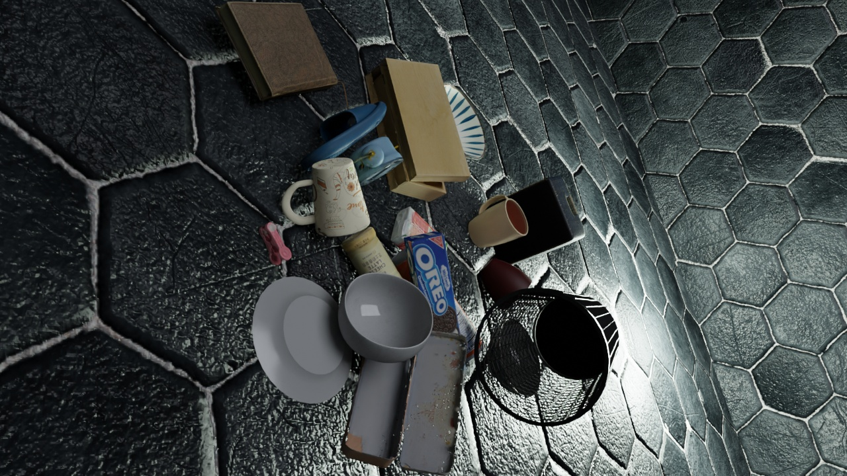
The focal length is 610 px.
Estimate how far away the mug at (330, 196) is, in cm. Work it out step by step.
Edges: (281, 202), (365, 202)
Real span ≈ 12.2 cm
Span in the image = 365 - 281 = 84 px
Distance from the camera = focal length × real span / span in the image = 610 × 12.2 / 84 = 88.6 cm
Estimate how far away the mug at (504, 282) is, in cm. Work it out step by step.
Edges: (491, 258), (522, 289)
Real span ≈ 9.0 cm
Span in the image = √((522 - 491)² + (289 - 258)²) = 44 px
Distance from the camera = focal length × real span / span in the image = 610 × 9.0 / 44 = 124.8 cm
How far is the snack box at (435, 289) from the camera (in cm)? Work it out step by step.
Edges: (424, 233), (442, 332)
Real span ≈ 16.0 cm
Span in the image = √((442 - 424)² + (332 - 233)²) = 101 px
Distance from the camera = focal length × real span / span in the image = 610 × 16.0 / 101 = 96.6 cm
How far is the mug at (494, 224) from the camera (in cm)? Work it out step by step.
Edges: (468, 234), (524, 213)
Real span ≈ 12.6 cm
Span in the image = √((524 - 468)² + (234 - 213)²) = 60 px
Distance from the camera = focal length × real span / span in the image = 610 × 12.6 / 60 = 128.1 cm
